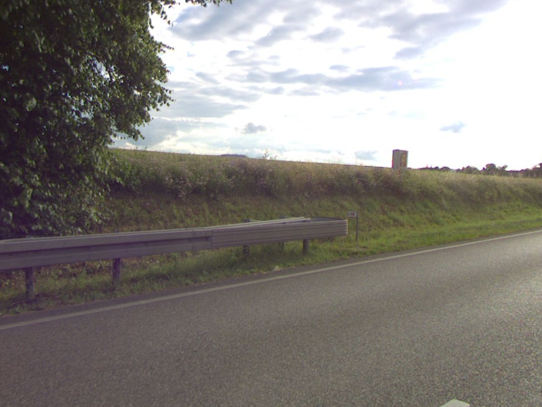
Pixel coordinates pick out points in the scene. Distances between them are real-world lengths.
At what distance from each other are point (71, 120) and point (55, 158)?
97 cm

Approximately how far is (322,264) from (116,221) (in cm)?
462

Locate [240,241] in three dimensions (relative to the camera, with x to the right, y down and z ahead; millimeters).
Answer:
(-517, 605, 8697)

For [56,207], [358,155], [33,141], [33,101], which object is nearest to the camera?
[33,101]

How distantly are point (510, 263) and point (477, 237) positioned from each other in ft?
15.4

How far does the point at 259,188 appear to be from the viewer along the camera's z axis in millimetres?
15632

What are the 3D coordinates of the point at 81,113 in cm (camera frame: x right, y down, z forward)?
(-338, -154, 883)

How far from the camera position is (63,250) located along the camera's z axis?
6.27 metres

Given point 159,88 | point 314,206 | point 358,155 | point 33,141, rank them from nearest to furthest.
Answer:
1. point 33,141
2. point 159,88
3. point 314,206
4. point 358,155

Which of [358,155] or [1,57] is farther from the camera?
[358,155]

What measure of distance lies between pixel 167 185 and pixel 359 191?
852 cm

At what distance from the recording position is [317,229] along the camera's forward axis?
10241 mm

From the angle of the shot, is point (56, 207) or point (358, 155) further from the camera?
point (358, 155)

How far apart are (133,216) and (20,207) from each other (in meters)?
3.29

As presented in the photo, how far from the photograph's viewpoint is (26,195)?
803cm

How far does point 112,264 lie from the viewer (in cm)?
943

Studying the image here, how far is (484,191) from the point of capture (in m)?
27.0

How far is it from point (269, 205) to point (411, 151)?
35.9ft

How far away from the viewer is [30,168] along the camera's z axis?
8398 mm

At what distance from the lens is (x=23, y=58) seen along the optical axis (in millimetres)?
7715

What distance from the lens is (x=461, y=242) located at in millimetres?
13093

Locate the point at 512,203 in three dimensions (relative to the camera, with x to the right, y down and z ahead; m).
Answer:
(11.89, -0.04, 28.42)

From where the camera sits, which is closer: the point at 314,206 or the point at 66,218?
the point at 66,218
